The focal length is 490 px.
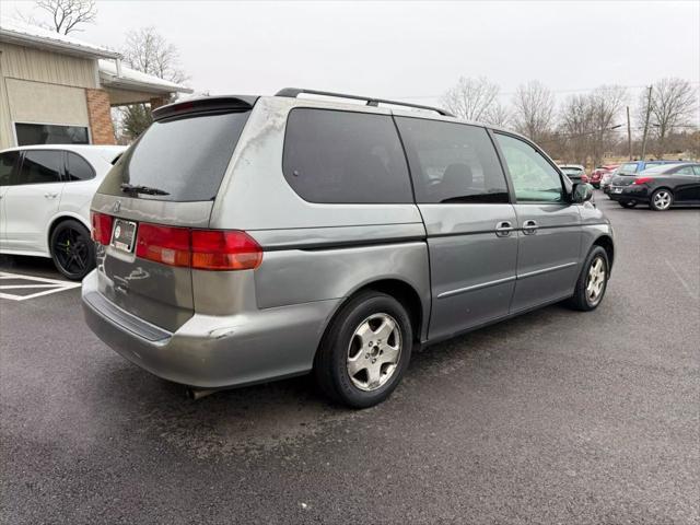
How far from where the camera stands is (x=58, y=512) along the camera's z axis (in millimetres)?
2021

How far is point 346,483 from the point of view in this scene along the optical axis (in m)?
2.24

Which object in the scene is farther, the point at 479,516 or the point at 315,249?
the point at 315,249

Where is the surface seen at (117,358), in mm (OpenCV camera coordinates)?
(-1716, 707, 3588)

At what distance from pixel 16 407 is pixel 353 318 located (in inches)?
82.1

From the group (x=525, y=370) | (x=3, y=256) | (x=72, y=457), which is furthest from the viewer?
(x=3, y=256)

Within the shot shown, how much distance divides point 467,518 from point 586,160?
5981 cm

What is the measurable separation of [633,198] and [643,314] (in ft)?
41.4

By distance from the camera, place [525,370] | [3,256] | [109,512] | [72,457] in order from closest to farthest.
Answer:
[109,512] < [72,457] < [525,370] < [3,256]

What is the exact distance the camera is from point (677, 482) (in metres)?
2.27

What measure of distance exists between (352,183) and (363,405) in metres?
1.29

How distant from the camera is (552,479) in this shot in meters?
2.28

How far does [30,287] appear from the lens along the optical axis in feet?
18.5

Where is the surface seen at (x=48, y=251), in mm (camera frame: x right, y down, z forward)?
(-3673, -140, 5922)

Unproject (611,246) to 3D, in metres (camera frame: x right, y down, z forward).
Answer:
(2.72, -0.16, 5.04)

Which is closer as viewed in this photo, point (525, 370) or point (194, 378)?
point (194, 378)

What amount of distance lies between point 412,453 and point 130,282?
5.75 feet

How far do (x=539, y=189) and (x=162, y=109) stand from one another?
9.75ft

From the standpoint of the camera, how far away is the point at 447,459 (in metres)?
2.42

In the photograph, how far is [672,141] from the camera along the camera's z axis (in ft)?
182

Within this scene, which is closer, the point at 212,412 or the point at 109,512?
the point at 109,512

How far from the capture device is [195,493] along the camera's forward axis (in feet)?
7.05

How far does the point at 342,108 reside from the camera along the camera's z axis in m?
2.81
